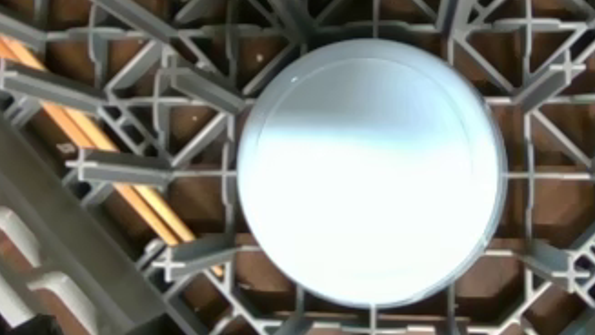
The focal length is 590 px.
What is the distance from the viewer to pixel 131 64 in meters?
0.319

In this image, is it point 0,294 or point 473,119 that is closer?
point 473,119

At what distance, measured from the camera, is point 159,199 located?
31.2 cm

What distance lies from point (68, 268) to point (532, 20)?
24.6 centimetres

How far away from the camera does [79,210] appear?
319 millimetres

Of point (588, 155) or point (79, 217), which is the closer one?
point (588, 155)

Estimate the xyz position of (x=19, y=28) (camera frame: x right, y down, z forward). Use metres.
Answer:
(-0.141, -0.071, 0.311)

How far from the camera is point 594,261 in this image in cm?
27.7

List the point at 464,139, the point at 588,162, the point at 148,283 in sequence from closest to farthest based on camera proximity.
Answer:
the point at 464,139 → the point at 588,162 → the point at 148,283

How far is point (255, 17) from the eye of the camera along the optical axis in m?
0.316

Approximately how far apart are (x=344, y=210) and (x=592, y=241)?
0.445 feet

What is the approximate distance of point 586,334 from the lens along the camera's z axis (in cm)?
26.6

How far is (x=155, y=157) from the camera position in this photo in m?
0.319

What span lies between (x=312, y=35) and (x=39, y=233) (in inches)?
6.15

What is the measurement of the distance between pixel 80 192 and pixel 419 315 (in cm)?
19.1

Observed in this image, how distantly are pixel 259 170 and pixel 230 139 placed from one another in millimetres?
84

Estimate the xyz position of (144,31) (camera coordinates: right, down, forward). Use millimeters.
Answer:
(-74, -67, 295)

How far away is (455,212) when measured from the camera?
0.213m

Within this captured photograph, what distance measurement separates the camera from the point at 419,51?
0.222 metres

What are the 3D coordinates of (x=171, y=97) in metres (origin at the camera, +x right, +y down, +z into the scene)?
(-0.064, -0.037, 0.313)

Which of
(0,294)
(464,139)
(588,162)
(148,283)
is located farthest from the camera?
(148,283)

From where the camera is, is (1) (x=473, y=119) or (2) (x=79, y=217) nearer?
(1) (x=473, y=119)

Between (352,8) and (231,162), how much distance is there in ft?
0.333
